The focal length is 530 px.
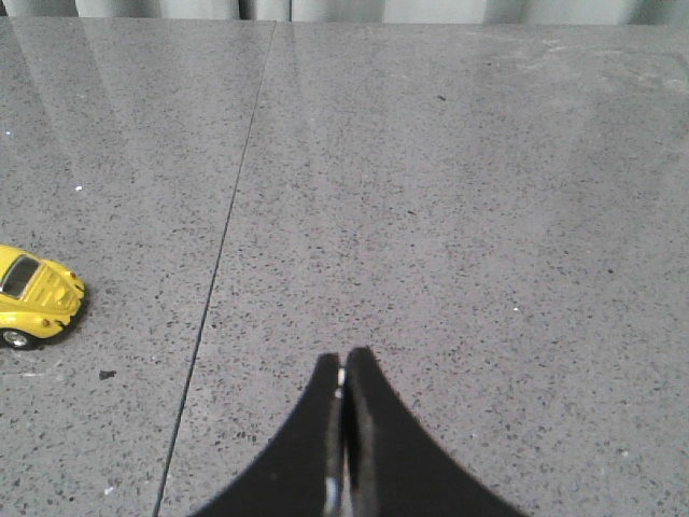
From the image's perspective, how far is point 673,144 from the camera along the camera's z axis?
429mm

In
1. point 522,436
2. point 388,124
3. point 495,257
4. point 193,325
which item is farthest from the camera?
point 388,124

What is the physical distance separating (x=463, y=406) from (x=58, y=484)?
0.590 ft

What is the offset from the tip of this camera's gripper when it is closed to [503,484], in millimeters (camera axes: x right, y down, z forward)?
(65, 68, 109)

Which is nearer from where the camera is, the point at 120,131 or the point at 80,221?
the point at 80,221

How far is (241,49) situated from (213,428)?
433 mm

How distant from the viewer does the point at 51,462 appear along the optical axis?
23.0cm

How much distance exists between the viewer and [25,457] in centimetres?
23.2

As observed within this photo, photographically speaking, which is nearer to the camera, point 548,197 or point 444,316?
point 444,316

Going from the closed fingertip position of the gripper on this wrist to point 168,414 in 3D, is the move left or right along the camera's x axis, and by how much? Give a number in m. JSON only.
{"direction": "left", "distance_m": 0.083}

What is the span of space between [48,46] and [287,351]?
18.68 inches

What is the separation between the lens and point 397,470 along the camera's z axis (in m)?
0.070

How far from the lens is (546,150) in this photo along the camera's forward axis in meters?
0.421

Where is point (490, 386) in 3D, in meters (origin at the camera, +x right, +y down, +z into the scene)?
(0.073, 0.068, 0.260)

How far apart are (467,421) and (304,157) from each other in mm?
237

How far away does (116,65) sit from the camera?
0.526 m

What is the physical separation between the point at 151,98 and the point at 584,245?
0.376 metres

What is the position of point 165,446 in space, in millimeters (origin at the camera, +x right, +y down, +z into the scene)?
(-78, 88, 236)

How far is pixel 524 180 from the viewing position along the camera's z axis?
1.281 feet

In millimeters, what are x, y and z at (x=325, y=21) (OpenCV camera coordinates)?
(-19, -267, 632)

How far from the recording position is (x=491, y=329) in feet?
0.940

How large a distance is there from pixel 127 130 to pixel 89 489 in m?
0.296

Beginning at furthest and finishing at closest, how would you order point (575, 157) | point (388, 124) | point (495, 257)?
point (388, 124)
point (575, 157)
point (495, 257)

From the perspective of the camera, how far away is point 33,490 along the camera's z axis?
221mm

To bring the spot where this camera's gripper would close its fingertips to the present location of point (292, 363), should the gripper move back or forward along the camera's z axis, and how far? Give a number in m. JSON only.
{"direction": "forward", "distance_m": 0.152}

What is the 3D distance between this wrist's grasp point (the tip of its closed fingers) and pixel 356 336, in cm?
16.6

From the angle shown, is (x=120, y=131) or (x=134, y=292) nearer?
(x=134, y=292)
